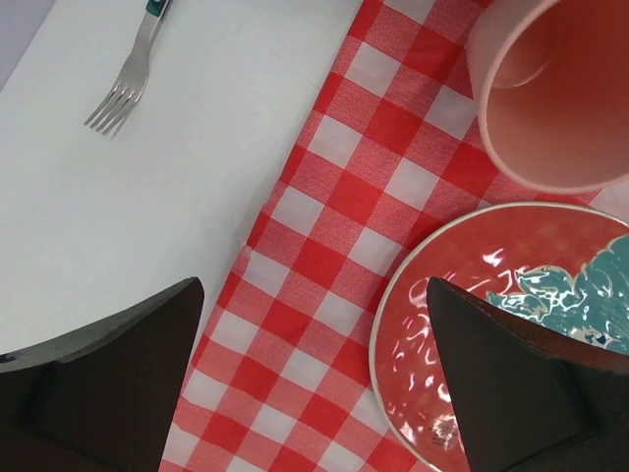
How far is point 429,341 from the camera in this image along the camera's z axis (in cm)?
28.1

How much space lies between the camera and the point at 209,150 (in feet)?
0.985

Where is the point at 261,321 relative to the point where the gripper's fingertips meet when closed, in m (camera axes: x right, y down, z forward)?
(-0.033, 0.038, 0.157)

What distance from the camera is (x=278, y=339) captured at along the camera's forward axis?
308mm

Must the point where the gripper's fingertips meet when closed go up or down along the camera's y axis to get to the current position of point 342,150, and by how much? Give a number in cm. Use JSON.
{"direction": "up", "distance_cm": 9.0}

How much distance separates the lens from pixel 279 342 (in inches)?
12.13

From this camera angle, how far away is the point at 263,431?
324 mm

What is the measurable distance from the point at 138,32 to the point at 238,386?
291 millimetres

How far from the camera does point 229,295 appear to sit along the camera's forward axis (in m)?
0.307

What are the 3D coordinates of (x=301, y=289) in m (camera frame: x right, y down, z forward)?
(-0.004, 0.029, 0.297)

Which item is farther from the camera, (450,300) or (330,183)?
(330,183)

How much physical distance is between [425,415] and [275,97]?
10.28 inches

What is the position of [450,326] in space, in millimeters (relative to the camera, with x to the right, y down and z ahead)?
(47, 24, 123)

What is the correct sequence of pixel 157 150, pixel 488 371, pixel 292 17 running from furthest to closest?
pixel 157 150 > pixel 292 17 > pixel 488 371

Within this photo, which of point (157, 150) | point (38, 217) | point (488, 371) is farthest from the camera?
point (38, 217)

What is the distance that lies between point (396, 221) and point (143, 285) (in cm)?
21.4

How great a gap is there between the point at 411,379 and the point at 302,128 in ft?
0.658

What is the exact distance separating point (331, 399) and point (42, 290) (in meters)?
0.270

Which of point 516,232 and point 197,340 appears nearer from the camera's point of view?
point 516,232

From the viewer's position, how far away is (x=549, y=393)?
70 mm

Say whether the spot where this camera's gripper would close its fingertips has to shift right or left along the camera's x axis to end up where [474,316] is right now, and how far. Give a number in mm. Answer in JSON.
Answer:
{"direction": "right", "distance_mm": 48}

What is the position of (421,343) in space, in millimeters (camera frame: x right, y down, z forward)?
(85, 67, 281)

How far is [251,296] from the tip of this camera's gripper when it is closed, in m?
0.161

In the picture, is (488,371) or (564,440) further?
(488,371)

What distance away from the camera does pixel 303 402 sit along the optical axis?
315mm

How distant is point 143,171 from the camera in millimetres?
312

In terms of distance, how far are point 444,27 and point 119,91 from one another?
248 mm
